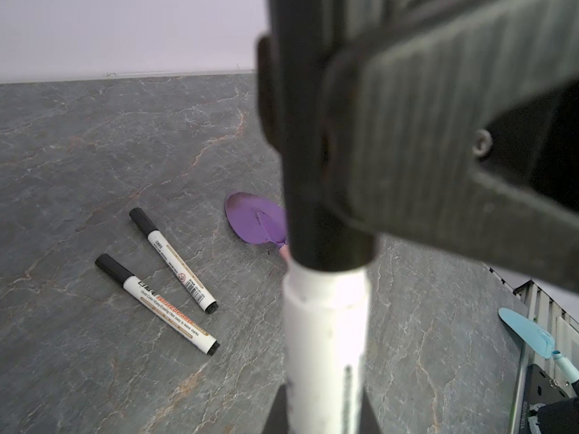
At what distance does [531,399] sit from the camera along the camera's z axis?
15.14 inches

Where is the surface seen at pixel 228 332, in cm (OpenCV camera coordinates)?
(-6.0, 10.9, 30.8)

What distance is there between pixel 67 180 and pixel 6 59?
0.180m

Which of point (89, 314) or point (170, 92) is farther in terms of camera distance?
point (170, 92)

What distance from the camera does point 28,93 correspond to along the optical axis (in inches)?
15.96

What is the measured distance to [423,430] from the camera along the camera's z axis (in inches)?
12.31

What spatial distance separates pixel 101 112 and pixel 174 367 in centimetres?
33.4

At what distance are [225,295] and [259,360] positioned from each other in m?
0.073

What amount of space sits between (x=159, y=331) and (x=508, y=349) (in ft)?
1.623

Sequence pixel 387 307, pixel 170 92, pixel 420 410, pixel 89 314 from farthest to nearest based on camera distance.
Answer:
pixel 170 92 → pixel 387 307 → pixel 420 410 → pixel 89 314

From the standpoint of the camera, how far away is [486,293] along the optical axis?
0.504 meters

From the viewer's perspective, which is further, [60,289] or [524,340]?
[524,340]

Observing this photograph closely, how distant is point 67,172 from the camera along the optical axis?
35.6 cm

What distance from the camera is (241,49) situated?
64.3 cm

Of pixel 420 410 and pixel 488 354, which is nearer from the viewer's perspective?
pixel 420 410

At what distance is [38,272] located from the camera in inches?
11.15

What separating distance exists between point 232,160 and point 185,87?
16.9cm

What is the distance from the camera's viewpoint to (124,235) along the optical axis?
1.094 ft

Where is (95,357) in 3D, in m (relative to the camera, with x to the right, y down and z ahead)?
(-0.158, 0.108, 0.258)

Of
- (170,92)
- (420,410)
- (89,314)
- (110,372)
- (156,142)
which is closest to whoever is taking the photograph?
(110,372)

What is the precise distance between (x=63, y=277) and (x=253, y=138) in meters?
0.330

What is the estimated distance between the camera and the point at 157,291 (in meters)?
0.309

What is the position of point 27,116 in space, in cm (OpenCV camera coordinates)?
(-30.2, -10.8, 38.3)
